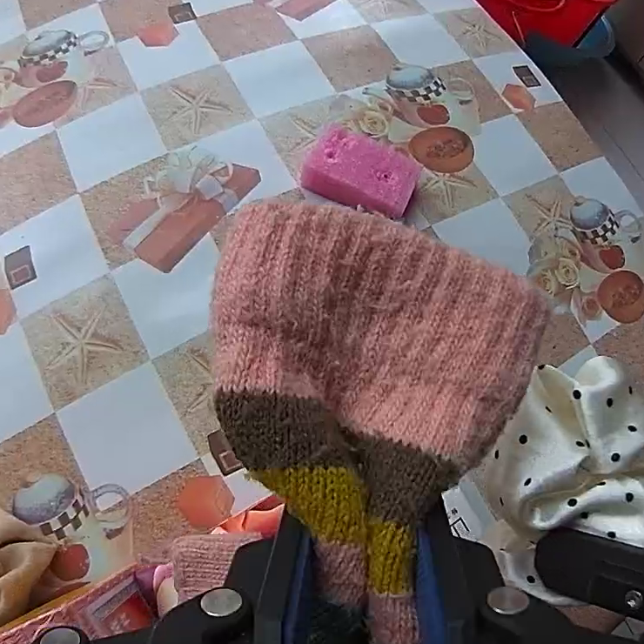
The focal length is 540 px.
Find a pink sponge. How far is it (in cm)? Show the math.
Position in the image: (347, 166)
Opposite edges: (308, 152), (412, 192)
Size in the image = sqrt((412 - 308)^2 + (192 - 152)^2) = 111 px
Physical size: about 7.1 cm
Depth = focal length * physical size / size in the image = 540 * 7.1 / 111 = 34.5 cm
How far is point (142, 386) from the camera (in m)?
0.284
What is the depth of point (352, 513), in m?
0.100
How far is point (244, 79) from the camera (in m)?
0.346
